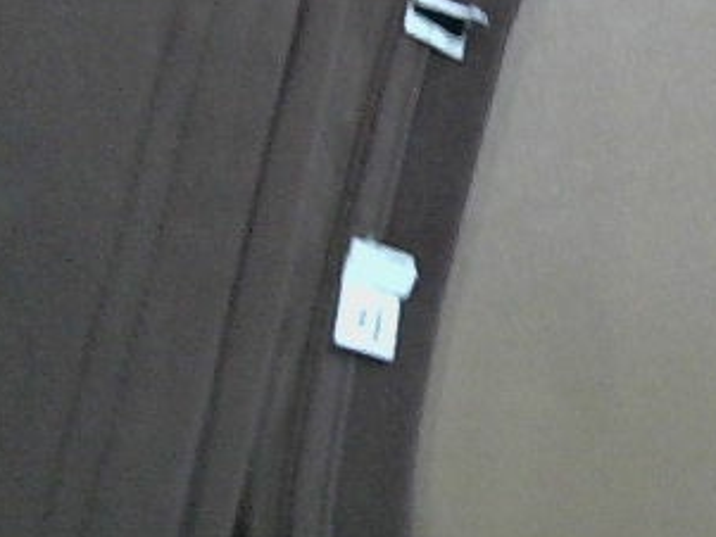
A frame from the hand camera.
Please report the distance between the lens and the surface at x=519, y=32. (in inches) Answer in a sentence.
Measured from the camera, the surface at x=519, y=32 is 8.7 in away.
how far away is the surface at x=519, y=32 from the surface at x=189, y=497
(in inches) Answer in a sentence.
From the surface at x=189, y=497 to the surface at x=519, y=32 it is 4.3 in.
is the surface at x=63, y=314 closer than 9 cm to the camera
no
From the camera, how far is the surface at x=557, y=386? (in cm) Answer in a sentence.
In this image, the depth of the surface at x=557, y=386 is roughly 21.5 cm.
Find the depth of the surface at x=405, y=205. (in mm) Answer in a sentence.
The distance between the lens and the surface at x=405, y=205 is 209 mm.
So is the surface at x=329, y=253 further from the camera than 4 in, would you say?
yes
